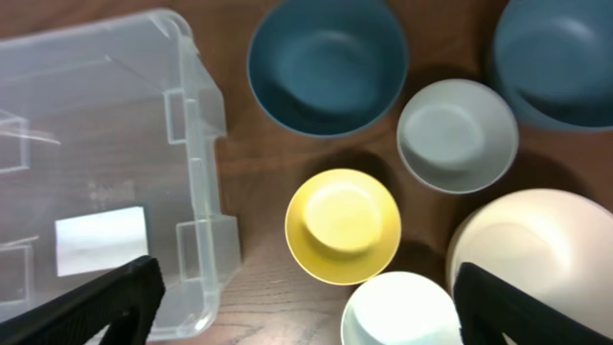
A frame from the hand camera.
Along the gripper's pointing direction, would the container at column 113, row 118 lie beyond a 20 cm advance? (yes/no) Yes
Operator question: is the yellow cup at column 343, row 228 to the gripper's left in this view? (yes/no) No
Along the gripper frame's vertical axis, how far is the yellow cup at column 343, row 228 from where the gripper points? 0.142 m down
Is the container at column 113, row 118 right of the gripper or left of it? Left
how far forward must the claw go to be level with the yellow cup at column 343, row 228 0.234 m
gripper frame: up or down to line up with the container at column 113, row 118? Down
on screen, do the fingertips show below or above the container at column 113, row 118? Below
